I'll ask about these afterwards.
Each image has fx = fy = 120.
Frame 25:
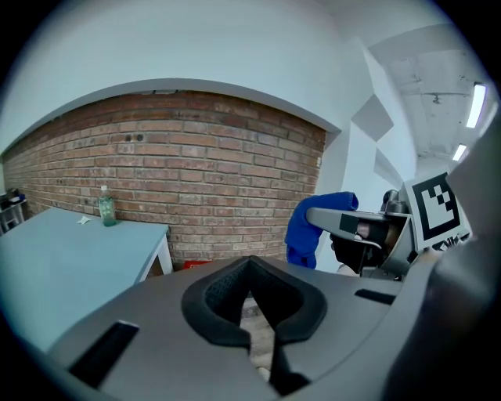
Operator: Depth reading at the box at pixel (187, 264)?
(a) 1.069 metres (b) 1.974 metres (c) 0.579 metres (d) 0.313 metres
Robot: c
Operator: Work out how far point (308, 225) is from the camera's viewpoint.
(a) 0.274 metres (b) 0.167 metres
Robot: b
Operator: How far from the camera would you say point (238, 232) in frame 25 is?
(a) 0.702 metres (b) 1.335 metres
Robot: a
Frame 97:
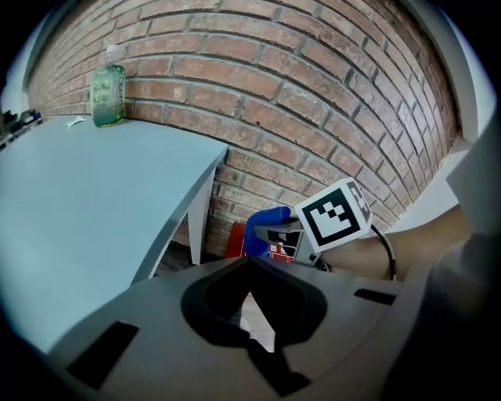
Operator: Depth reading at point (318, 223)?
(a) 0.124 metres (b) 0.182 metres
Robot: a
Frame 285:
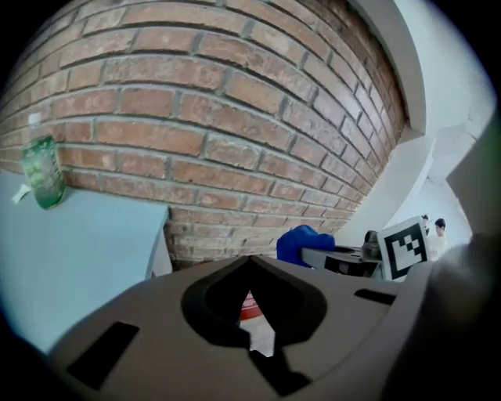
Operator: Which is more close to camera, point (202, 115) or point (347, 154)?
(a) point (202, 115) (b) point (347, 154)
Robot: a
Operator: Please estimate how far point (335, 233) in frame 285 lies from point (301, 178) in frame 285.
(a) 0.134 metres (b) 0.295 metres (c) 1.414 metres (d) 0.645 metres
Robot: d
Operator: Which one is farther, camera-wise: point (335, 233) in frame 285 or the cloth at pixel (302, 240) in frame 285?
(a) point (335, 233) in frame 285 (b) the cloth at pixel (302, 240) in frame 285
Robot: a
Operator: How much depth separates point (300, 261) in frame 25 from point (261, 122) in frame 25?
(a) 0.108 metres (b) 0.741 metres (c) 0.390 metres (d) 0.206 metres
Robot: c
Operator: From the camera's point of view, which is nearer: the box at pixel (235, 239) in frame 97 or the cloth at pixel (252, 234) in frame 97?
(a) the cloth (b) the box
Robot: a
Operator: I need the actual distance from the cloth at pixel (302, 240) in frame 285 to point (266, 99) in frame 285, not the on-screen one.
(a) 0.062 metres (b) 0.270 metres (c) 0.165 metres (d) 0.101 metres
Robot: b
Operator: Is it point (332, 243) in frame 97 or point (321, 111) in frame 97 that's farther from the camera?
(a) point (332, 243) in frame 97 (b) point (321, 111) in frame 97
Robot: b
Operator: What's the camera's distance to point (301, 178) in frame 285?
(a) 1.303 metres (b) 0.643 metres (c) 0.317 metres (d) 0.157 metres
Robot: c
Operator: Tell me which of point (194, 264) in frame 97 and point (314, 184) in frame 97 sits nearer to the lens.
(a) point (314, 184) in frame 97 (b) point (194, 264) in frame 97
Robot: a
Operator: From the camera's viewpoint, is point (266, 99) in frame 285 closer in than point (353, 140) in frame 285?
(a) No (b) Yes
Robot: b
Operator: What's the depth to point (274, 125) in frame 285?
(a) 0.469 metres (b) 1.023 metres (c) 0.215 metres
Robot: c
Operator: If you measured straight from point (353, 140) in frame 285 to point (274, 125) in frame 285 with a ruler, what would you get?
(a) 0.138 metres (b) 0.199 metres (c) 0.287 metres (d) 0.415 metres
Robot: c
